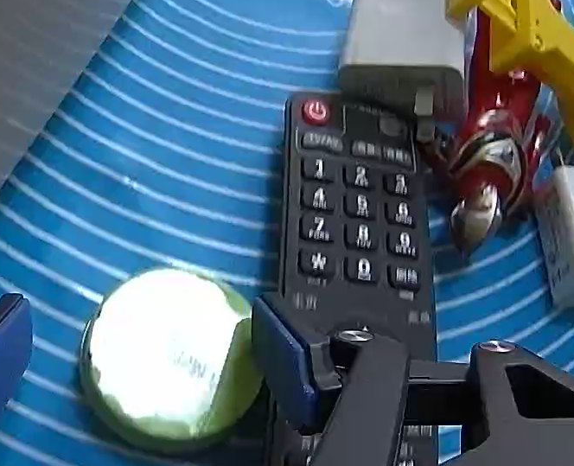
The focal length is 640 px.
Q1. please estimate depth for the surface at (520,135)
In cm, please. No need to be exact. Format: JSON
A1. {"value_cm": 23}

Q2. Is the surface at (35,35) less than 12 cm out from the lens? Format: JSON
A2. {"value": false}

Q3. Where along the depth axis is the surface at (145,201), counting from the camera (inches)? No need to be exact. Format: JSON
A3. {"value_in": 8}

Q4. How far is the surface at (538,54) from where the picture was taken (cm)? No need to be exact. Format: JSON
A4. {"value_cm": 22}

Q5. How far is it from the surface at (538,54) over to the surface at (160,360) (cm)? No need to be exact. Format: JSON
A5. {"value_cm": 17}

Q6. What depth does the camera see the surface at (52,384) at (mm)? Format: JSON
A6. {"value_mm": 170}

